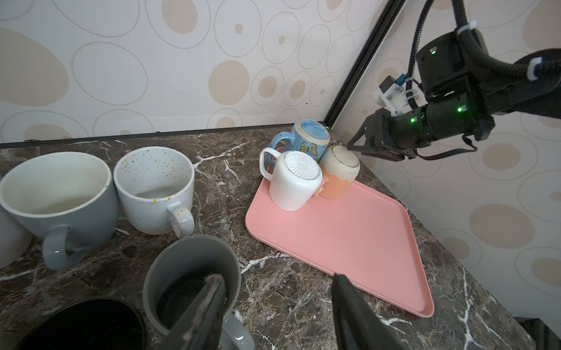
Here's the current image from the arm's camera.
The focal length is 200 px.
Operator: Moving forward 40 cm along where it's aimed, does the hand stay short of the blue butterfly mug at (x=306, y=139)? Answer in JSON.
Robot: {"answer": false}
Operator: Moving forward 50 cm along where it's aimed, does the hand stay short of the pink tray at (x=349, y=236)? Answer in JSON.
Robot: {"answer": false}
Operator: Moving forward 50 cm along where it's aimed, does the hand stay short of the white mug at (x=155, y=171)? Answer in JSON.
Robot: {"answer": false}
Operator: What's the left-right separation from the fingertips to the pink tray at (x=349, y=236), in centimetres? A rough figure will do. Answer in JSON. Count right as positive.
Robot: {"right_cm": 15}
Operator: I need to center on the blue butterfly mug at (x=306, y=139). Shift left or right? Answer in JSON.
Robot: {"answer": "right"}
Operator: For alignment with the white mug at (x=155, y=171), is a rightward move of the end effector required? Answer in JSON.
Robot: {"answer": false}
